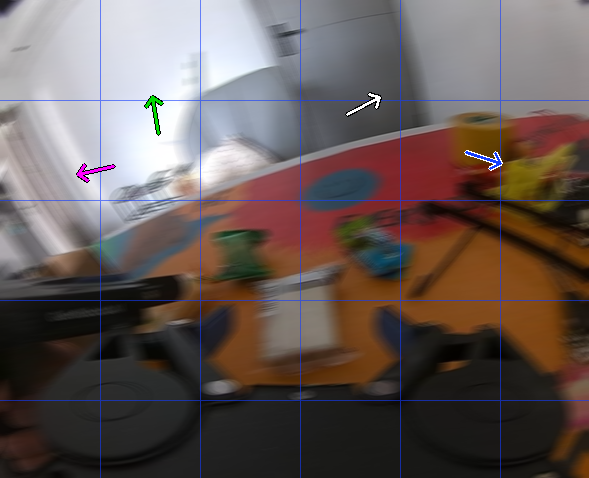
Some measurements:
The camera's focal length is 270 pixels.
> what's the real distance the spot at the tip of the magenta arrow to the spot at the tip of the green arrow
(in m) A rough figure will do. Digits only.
1.3
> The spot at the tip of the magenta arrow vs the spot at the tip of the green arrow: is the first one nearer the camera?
nope
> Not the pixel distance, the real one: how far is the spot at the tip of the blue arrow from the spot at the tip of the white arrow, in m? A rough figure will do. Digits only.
1.6
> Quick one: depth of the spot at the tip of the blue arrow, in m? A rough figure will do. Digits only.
0.2
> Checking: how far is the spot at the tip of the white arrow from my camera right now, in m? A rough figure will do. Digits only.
1.6
